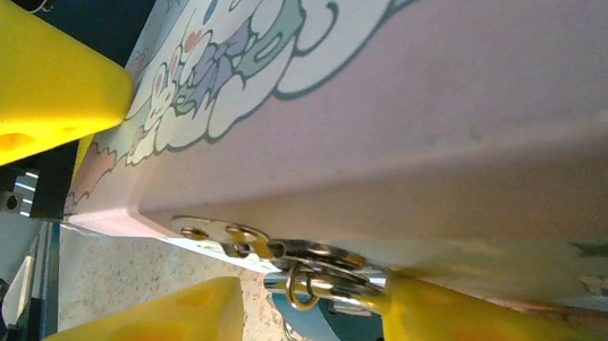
- Report the depth value at the padlock at [324, 288].
a: 2 inches
b: 3 inches
- b
- In the robot's wrist image, does the tool tip move up or down to aim at the padlock at [324, 288]?
a: down
b: up
- b
